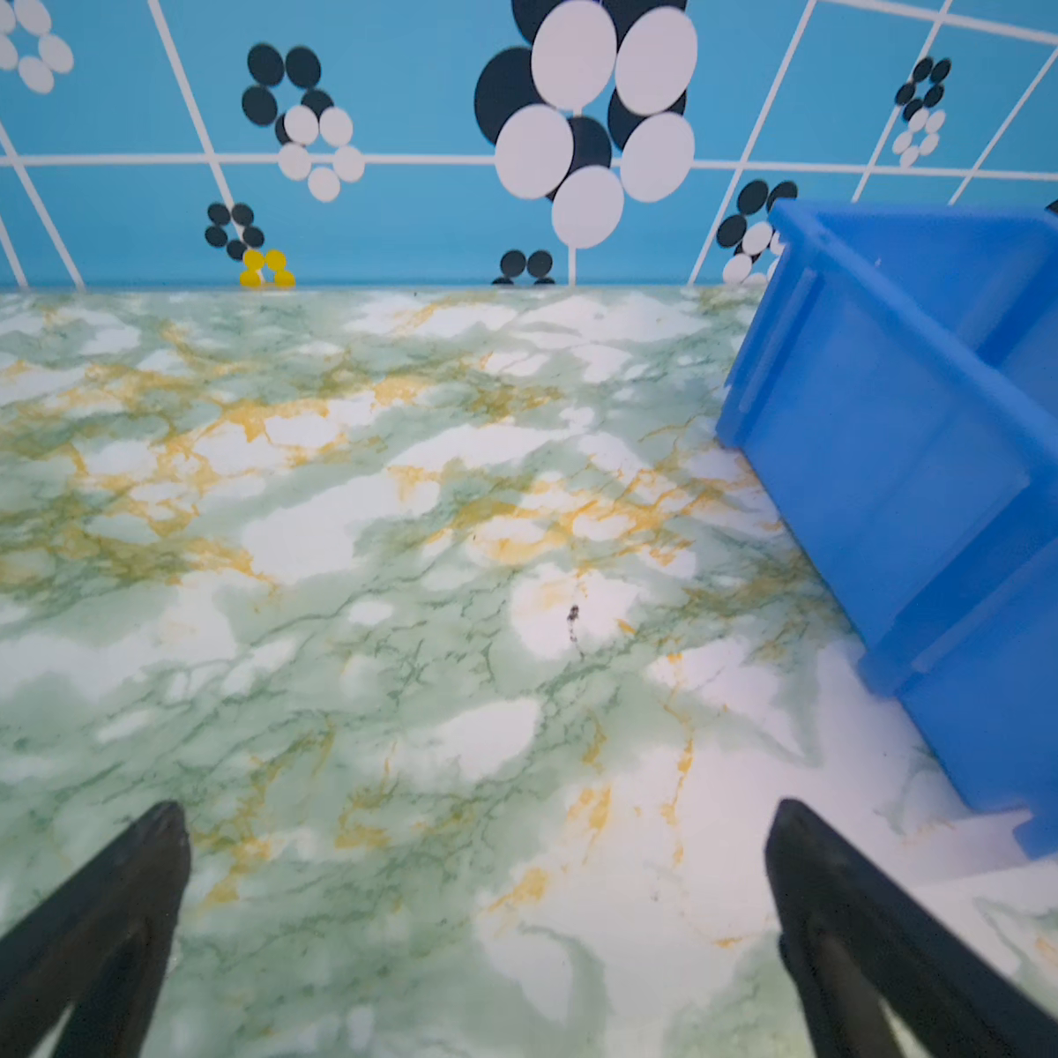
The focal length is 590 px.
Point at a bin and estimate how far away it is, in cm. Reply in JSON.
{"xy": [919, 477], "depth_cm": 22.1}
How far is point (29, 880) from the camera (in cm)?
17.4
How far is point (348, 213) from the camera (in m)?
0.418
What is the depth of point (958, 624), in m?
0.198
